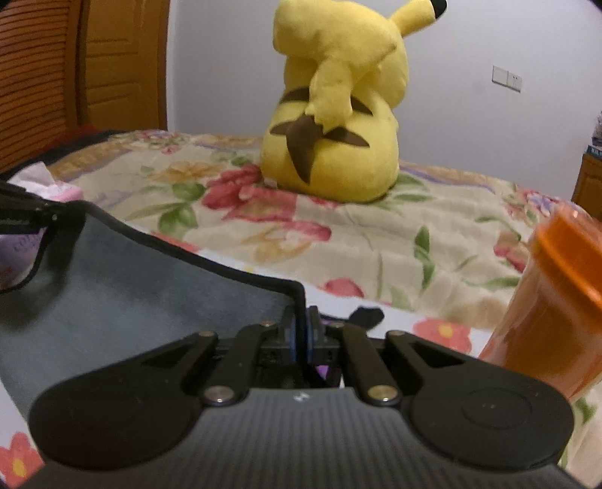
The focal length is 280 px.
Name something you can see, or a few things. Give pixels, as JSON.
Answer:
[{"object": "orange lidded jar", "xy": [557, 309]}]

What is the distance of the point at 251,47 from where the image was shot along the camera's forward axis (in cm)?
121.5

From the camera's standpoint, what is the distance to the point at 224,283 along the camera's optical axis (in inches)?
6.63

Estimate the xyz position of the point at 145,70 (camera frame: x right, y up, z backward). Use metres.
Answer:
(-0.959, 1.075, -1.240)

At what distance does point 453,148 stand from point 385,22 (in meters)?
1.05

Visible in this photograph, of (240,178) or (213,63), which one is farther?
(213,63)

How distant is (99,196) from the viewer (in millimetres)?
414

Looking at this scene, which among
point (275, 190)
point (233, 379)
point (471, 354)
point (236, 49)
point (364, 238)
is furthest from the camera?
point (236, 49)

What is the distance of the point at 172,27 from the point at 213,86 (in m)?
0.58

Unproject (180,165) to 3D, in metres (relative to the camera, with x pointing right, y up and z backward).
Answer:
(-0.275, 0.182, -0.560)

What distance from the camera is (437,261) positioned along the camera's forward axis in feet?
1.03

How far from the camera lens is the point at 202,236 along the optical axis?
0.33m

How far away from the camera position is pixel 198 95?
4.760 ft

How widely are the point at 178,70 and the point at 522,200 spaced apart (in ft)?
6.22

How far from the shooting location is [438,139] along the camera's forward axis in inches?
46.76

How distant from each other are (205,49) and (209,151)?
1.18 m

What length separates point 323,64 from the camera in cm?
31.9

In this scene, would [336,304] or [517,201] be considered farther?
[517,201]
